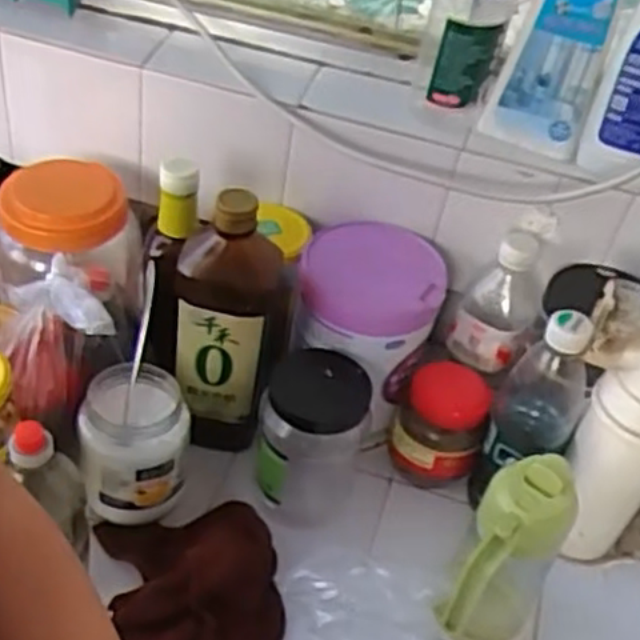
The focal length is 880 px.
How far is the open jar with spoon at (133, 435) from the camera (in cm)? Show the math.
Edge pixels: (129, 363), (129, 525)
Physical size across the view ≈ 14.0 cm
Size in the image = 525 − 363 = 162 px
Distance = focal length × physical size / size in the image = 880 × 14.0 / 162 = 76.0 cm
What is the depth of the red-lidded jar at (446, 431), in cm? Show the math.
Edge pixels: (461, 363), (415, 484)
Physical size across the view ≈ 11.9 cm
Size in the image = √((461 − 415)² + (484 − 363)²) = 129 px
Distance = focal length × physical size / size in the image = 880 × 11.9 / 129 = 81.2 cm
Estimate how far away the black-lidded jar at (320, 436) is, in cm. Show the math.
Edge pixels: (335, 351), (290, 521)
Physical size across the view ≈ 16.0 cm
Size in the image = √((335 − 290)² + (521 − 351)²) = 176 px
Distance = focal length × physical size / size in the image = 880 × 16.0 / 176 = 80.0 cm
